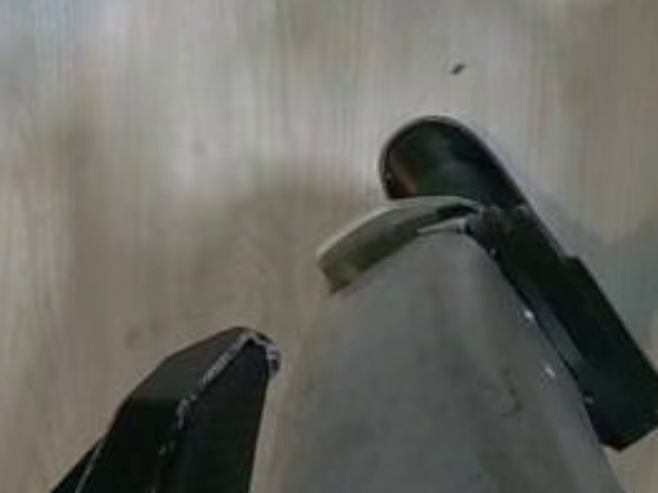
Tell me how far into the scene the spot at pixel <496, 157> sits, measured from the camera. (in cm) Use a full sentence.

Looking through the camera, the spot at pixel <496, 157> is about 59.5 cm away.

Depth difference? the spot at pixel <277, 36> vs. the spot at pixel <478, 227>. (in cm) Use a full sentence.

The distance from the camera to the spot at pixel <277, 36> exceeds that to the spot at pixel <478, 227> by 31.8 cm.

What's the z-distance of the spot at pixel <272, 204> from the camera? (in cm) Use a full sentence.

The range from the camera to the spot at pixel <272, 204> is 61.7 cm.

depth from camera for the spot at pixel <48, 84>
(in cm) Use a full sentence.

Relative to the camera, the spot at pixel <48, 84> sits at a depth of 60.8 cm.

